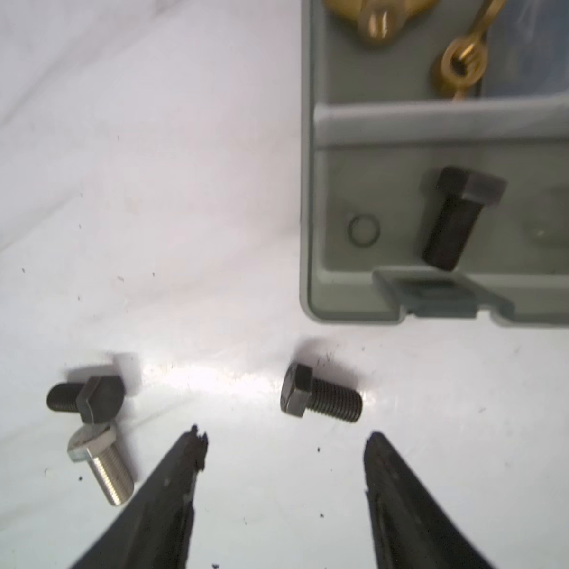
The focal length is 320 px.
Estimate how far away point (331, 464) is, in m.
0.19
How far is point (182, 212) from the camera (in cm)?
16.8
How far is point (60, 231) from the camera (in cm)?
17.9
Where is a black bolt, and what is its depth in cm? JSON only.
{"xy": [93, 398], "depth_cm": 17.2}
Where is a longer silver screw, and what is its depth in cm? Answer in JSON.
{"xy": [90, 447], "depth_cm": 17.8}
